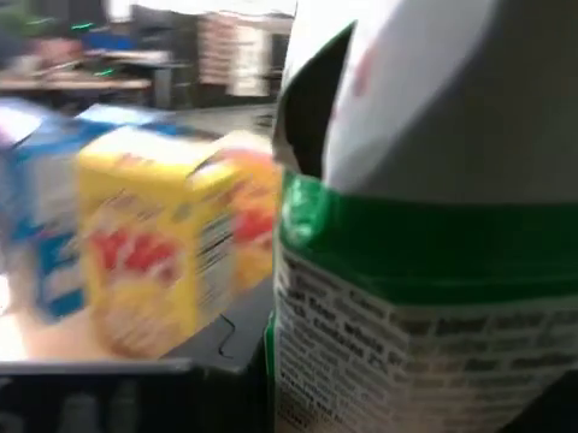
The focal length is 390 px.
Checking: how far is the surface at <121, 30> from my camera right now (centimetres)? Leave out the unit.
365.9
Checking: how far is the surface at <92, 279> from my camera right now (centimetres)? Leave out the unit.
22.2
Checking: how far is the surface at <78, 147> from my camera right now (centimetres)? Leave out the unit.
23.9
Checking: how far is the surface at <43, 357> from my camera right now (centimetres)? Leave out the unit.
23.9
Checking: how far is the surface at <237, 309> from my camera right now (centimetres)? Leave out the unit.
7.7
Checking: how far is the surface at <102, 378> from my camera right now (centimetres)? Leave out the unit.
3.5
